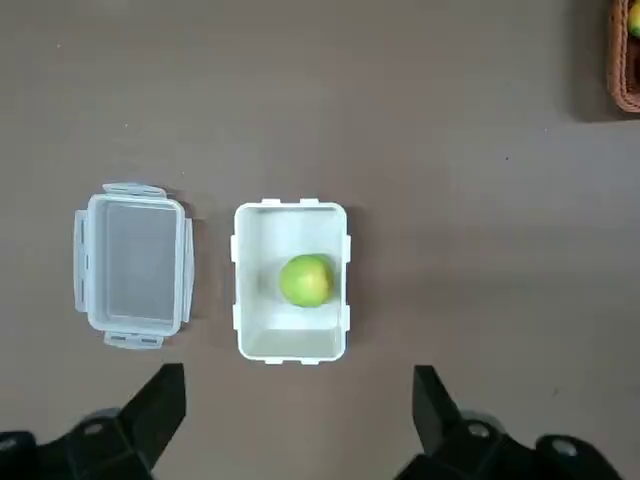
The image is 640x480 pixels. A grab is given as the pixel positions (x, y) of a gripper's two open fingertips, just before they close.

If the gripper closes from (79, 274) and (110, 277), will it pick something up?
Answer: Yes

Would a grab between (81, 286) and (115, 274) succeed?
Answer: Yes

